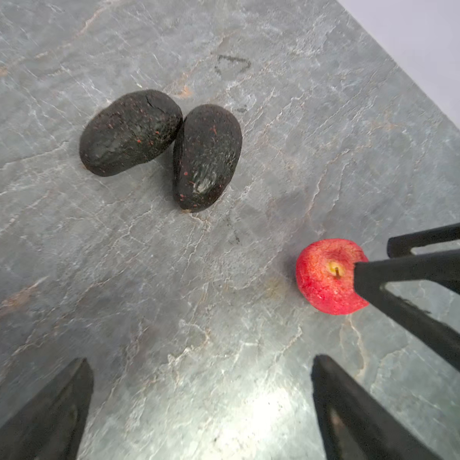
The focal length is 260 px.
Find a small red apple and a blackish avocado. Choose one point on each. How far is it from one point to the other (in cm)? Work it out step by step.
Small red apple: at (326, 262), depth ~ 19.5 cm
Blackish avocado: at (128, 133), depth ~ 20.1 cm
Difference across the image ~ 17.7 cm
Depth difference = 20.1 - 19.5 = 0.6 cm
Straight-line distance = sqrt(difference across the image**2 + depth difference**2) = sqrt(17.7**2 + 0.6**2) = 17.7 cm
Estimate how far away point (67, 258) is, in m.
0.207
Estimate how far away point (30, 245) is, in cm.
20.6
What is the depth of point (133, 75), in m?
0.279
